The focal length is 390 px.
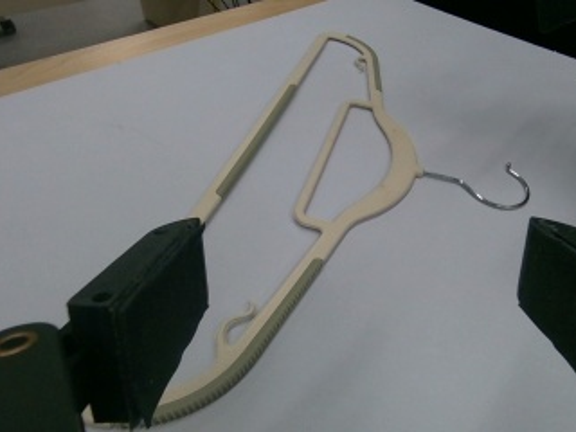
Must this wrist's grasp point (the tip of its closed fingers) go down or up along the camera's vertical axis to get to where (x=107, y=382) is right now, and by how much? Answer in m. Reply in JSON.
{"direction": "down", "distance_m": 0.020}

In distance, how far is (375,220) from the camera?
9.68 inches

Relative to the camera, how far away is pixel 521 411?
166 mm

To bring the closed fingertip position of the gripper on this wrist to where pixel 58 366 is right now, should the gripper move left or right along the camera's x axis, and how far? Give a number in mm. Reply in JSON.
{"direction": "left", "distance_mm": 52}

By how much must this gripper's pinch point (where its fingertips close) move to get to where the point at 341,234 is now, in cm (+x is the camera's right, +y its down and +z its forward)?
(1.2, 0.4, 12.2)

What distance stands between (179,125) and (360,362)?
225mm

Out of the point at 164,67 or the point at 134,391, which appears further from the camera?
the point at 164,67

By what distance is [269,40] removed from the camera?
42.3 cm

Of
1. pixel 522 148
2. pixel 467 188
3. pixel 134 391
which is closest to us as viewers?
pixel 134 391

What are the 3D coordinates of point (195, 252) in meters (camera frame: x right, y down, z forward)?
(-0.021, 0.008, 0.091)

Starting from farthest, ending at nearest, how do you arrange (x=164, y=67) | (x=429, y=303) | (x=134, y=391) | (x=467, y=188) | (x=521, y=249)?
1. (x=164, y=67)
2. (x=467, y=188)
3. (x=521, y=249)
4. (x=429, y=303)
5. (x=134, y=391)

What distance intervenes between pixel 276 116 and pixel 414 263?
6.50 inches

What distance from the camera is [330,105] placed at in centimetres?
33.8

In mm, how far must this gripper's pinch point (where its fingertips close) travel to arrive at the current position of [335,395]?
95

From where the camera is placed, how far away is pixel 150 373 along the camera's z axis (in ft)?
0.241

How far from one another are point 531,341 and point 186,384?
0.170 m

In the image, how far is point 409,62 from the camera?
0.400 meters

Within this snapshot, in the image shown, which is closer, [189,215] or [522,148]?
[189,215]

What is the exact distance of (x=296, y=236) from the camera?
236 millimetres

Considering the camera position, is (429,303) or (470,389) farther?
(429,303)

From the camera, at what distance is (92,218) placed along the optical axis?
24.4 cm

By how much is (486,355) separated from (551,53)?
1.354 feet

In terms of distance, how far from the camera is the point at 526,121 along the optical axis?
12.98 inches

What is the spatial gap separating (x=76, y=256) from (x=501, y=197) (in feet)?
0.889

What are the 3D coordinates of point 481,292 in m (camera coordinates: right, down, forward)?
(0.108, 0.043, 0.209)

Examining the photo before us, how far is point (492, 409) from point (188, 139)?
0.843ft

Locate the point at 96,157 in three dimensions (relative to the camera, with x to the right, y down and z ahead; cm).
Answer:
(-13.3, -4.1, 28.4)
